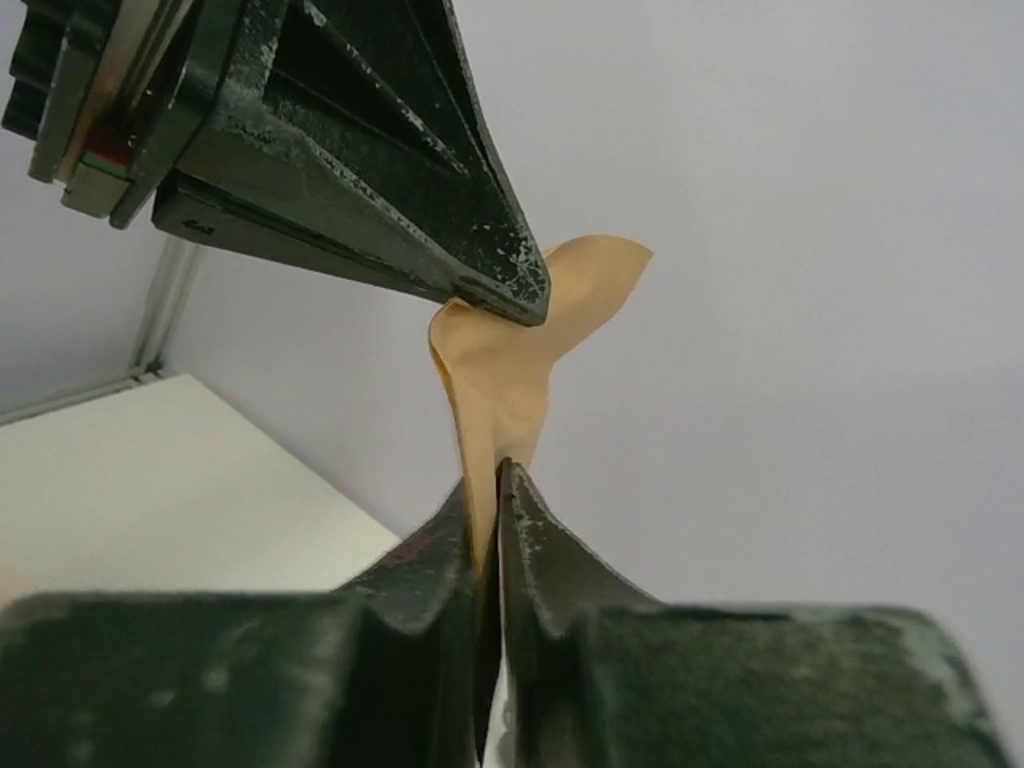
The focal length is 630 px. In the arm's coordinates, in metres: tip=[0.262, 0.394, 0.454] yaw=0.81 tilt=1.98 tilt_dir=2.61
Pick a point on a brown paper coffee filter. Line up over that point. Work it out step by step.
Brown paper coffee filter: at (492, 360)
Where the gripper would land: (496, 474)
Gap right in the image ≈ -0.014 m
Gap up in the image ≈ 0.002 m
Image right, in the arm's axes = (cos(yaw), sin(yaw)) = (cos(0.81), sin(0.81)) = (0.689, 0.724)
Image up, in the arm's axes = (-sin(yaw), cos(yaw)) = (-0.724, 0.689)
Move = gap right × image right + gap up × image up = -0.014 × (0.689, 0.724) + 0.002 × (-0.724, 0.689) = (-0.011, -0.009) m
New position = tip + move = (0.262, 0.394) + (-0.011, -0.009) = (0.251, 0.385) m
Length of the move = √((-0.011)² + (-0.009)²) = 0.014 m
Lined up before the move (within 0.02 m)? 0.014 < 0.02, so yes
